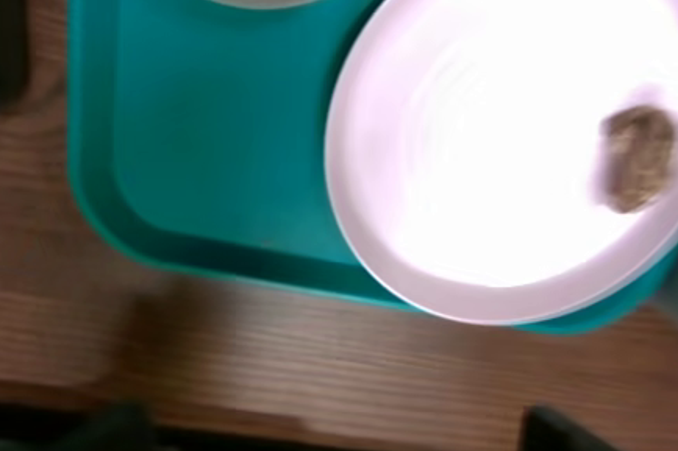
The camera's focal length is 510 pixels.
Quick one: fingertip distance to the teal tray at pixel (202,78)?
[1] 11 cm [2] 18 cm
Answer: 2
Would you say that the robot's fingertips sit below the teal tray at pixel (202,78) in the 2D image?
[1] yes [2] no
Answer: 1
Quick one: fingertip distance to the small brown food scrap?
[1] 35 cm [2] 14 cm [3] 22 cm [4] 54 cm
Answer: 3
